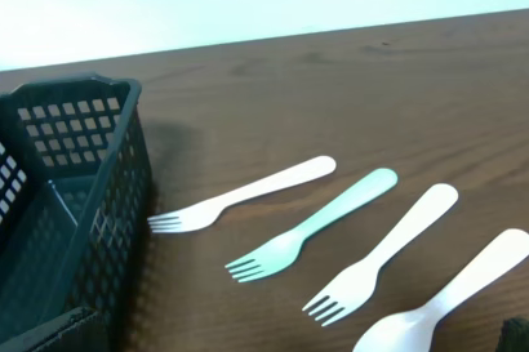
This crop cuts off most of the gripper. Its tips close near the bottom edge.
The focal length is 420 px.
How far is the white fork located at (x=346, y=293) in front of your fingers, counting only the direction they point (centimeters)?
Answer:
14.6 centimeters
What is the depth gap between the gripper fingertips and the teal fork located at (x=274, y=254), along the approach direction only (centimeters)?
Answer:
17.9 centimeters
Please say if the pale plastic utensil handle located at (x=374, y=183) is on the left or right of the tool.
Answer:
right
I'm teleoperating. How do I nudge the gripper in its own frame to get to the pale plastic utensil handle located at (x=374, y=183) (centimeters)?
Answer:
right: 6.1 centimeters; down: 6.5 centimeters; forward: 24.5 centimeters
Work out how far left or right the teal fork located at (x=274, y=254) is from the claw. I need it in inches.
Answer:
left: 0.7 inches
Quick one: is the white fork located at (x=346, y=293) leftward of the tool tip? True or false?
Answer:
false
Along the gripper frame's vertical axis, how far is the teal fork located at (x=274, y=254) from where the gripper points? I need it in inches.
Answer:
down: 3.6 inches
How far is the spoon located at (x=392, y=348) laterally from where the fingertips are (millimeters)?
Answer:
right: 53 millimeters
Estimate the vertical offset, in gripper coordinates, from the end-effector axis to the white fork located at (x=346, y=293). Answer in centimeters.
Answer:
down: 9.9 centimeters
